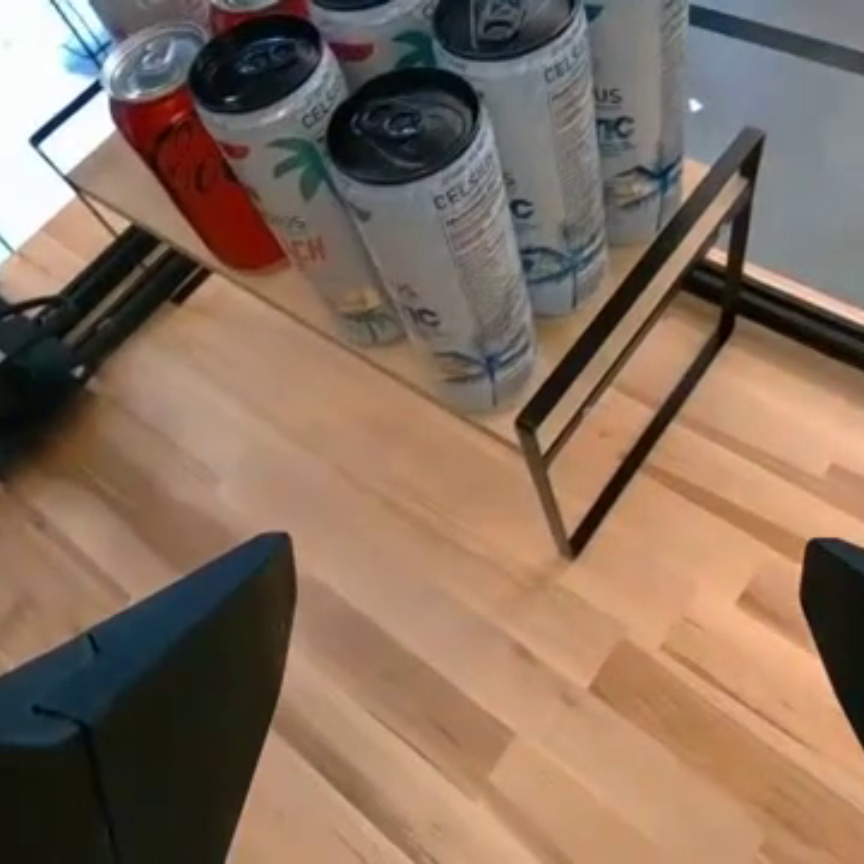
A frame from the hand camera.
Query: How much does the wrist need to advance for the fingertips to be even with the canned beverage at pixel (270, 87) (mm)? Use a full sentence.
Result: Along the tool axis, the canned beverage at pixel (270, 87) sits beyond the tool tip by 217 mm.
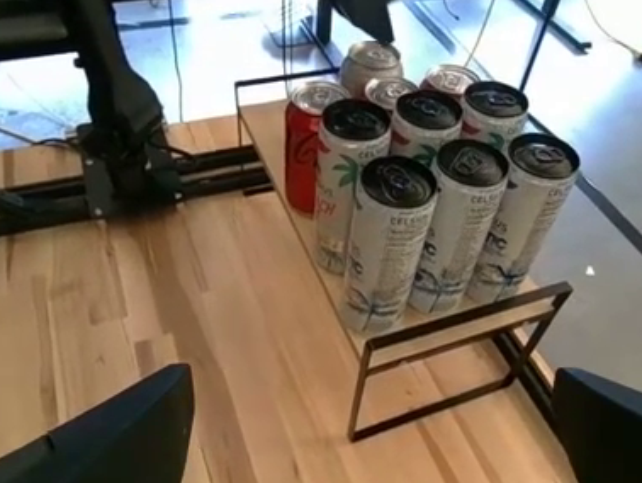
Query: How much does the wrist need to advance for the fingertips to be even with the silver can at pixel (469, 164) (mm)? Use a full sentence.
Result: Along the tool axis, the silver can at pixel (469, 164) sits beyond the tool tip by 317 mm.
